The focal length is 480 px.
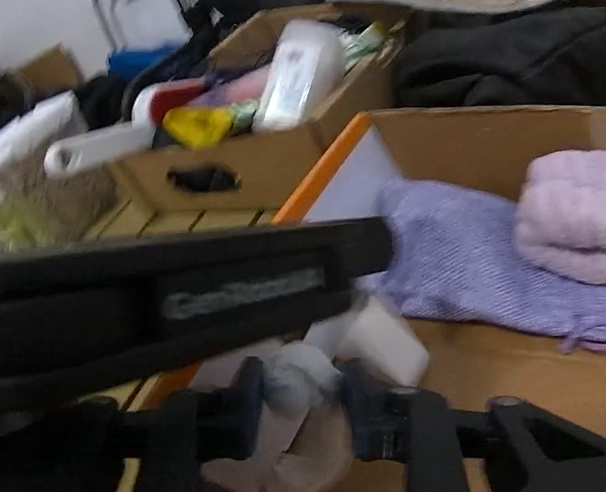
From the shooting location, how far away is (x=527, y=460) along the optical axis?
0.209 ft

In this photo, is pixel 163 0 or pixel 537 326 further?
pixel 163 0

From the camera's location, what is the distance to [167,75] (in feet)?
1.958

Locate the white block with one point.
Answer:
(386,339)

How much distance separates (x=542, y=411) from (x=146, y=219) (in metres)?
0.389

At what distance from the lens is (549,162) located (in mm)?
209

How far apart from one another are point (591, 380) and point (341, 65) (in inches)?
9.72

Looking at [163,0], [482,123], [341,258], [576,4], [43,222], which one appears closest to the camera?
[341,258]

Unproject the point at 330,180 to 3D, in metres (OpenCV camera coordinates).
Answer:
(0.014, -0.033, 0.241)

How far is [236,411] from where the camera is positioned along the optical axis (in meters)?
0.096

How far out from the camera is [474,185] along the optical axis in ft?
0.873

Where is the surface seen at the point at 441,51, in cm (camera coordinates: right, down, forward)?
(10.3, -14.6, 32.9)

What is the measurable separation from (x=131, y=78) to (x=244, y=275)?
3.190ft

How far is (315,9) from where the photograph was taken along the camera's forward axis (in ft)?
1.727

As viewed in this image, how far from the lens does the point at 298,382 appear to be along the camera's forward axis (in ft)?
0.400

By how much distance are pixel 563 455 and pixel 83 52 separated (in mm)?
1348

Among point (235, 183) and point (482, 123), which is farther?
point (235, 183)

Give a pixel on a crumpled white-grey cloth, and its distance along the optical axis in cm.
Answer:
[299,371], 12.4 cm

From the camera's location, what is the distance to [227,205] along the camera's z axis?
370mm
